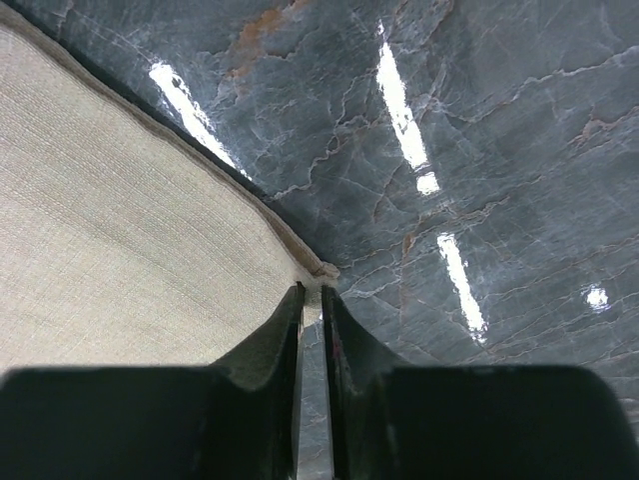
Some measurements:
Q1. Kindly provide the distance between the surface at column 130, row 418 and the surface at column 567, row 47.
A1. Roughly 5.3 inches

Q2. the depth at the surface at column 597, row 202?
A2. Roughly 5.5 inches

Q3. In this photo, does the surface at column 101, row 208 lie less than 10 inches from the point the shot was taken from? True or false?
A3. True

Q4. Depth estimate for the surface at column 101, row 443, please.
A4. Roughly 1.2 inches

Q5. What's the straight distance from the surface at column 234, row 102 over to the surface at column 101, row 443?
A5. Roughly 4.1 inches

Q6. For this photo, is the surface at column 130, row 418 or the surface at column 567, row 47 closer to the camera?
A6. The surface at column 130, row 418

Q7. The surface at column 427, row 175 and the surface at column 101, row 208: distance?
A7. Roughly 4.5 inches

